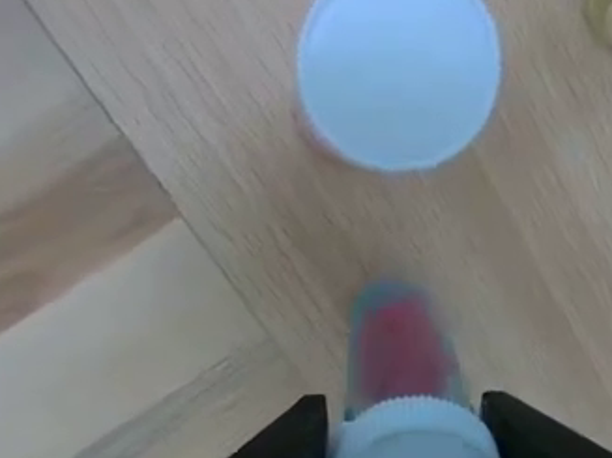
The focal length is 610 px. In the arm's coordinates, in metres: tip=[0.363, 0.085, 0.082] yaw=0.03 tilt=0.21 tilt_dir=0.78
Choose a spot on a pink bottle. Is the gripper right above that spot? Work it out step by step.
Pink bottle: at (403, 423)
Spot straight below the gripper: (404, 421)
Offset right in the image ≈ -0.006 m
Offset up in the image ≈ 0.009 m
Image right, in the arm's axes = (cos(yaw), sin(yaw)) = (cos(0.03), sin(0.03)) = (1.000, 0.030)
Image up, in the arm's axes = (-sin(yaw), cos(yaw)) = (-0.030, 1.000)
Move = offset right * image right + offset up * image up = -0.006 * (1.000, 0.030) + 0.009 * (-0.030, 1.000) = (-0.006, 0.009) m
Target = tip + move = (0.363, 0.085) + (-0.006, 0.009) = (0.357, 0.094) m
Distance to move = sqrt((-0.006)^2 + 0.009^2) = 0.011 m
Lined up (within 0.02 m)? 0.011 < 0.02, so yes
